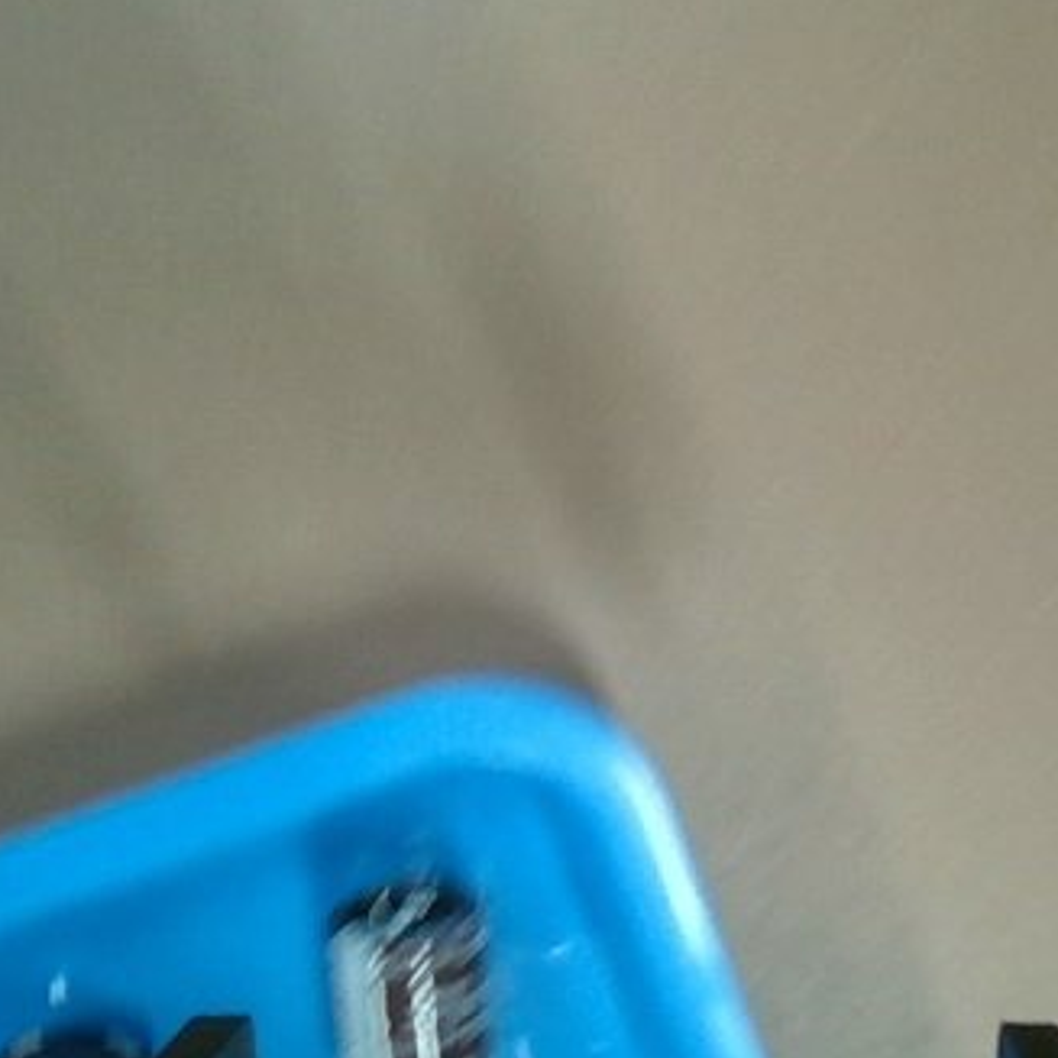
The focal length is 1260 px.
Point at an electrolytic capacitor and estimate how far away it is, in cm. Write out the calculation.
Position in the image: (412, 939)
Endpoints: (339, 1026), (491, 1016)
Apparent size = sqrt((491 - 339)^2 + (1026 - 1016)^2) = 152 px
Actual size ≈ 2.9 cm
Distance from the camera = focal length * actual size / apparent size = 1260 * 2.9 / 152 = 24.0 cm
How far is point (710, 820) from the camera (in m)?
0.261
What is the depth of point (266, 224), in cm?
22.3
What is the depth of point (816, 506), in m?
0.252
